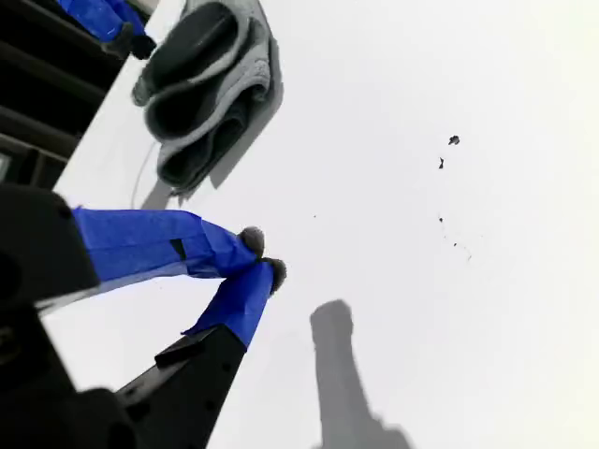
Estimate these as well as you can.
Ranking the surface at <531, 336> and the surface at <385, 386> by distance from the camera, which comes out farther?
Answer:
the surface at <385, 386>
Range to the surface at <544, 53>?
Answer:
5.4 inches
Work out how far the surface at <326, 222> is from the camera's viewpoint.
Answer:
7.5 inches
So how far away from us is the surface at <324, 326> in this picture?
Answer:
6.7 inches
the surface at <444, 326> vs the surface at <404, 184>, which is further away
Answer:
the surface at <404, 184>
